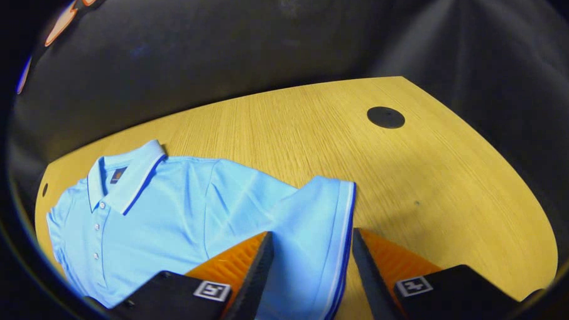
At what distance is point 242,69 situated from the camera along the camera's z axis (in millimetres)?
293

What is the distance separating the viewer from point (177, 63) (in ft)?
0.82

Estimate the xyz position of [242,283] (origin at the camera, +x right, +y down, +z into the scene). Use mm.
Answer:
(-23, 68, 78)

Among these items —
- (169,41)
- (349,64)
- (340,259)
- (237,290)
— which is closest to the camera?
(237,290)

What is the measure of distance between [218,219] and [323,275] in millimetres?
103

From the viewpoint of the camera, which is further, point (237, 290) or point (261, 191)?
point (261, 191)

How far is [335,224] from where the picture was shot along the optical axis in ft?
0.48

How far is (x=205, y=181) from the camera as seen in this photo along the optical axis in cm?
20.1

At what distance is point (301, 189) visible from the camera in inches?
6.93

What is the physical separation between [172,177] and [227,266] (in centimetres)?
15.3

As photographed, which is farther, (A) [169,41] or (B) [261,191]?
(A) [169,41]

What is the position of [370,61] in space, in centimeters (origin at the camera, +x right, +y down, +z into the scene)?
(16.8, -22.6, 33.1)

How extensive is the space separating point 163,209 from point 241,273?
129 mm

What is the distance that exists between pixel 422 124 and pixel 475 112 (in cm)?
44.6

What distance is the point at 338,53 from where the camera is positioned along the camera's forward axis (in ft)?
1.00

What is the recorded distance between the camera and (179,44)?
8.91 inches

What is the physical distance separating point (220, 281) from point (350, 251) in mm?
100

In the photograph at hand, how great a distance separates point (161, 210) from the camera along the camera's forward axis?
17.0cm

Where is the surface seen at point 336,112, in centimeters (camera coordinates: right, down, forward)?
(7.0, -7.3, 26.0)

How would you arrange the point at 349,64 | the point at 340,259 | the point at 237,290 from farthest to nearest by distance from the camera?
the point at 349,64 → the point at 340,259 → the point at 237,290

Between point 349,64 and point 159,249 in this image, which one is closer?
point 159,249

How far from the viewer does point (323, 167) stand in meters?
0.20

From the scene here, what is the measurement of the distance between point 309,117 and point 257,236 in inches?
7.26
